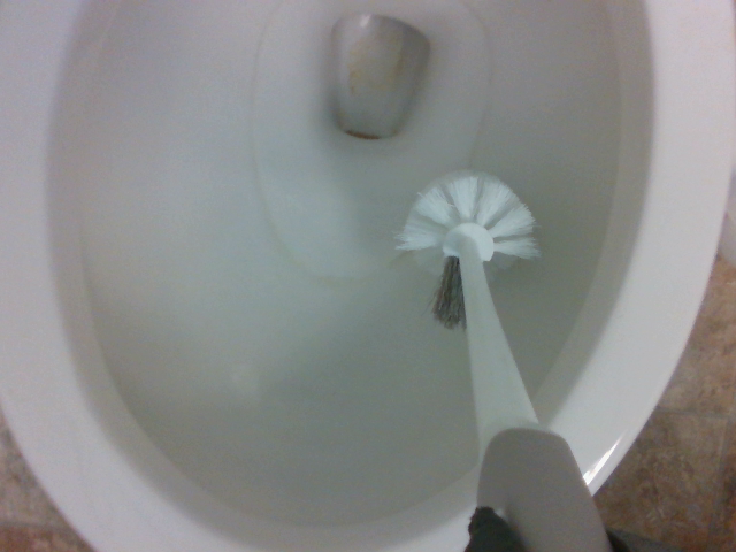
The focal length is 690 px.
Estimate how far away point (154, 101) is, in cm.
38.7
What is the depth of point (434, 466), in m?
0.387
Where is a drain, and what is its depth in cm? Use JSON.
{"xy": [377, 76], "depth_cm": 54.6}
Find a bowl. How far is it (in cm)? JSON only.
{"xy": [229, 346], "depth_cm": 43.1}
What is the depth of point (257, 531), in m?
0.351
